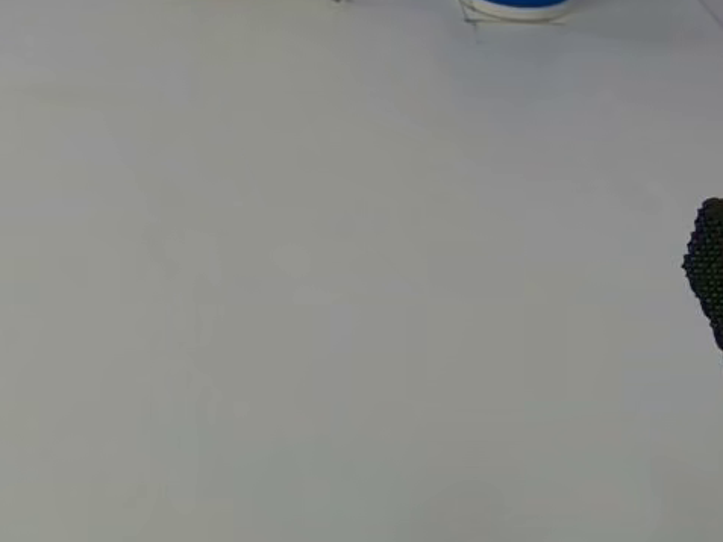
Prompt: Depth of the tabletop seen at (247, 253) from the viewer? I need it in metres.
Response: 0.342 m

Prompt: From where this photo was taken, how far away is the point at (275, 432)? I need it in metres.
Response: 0.279 m

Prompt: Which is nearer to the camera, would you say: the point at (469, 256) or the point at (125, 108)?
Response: the point at (469, 256)

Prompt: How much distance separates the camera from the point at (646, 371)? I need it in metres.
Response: 0.318 m

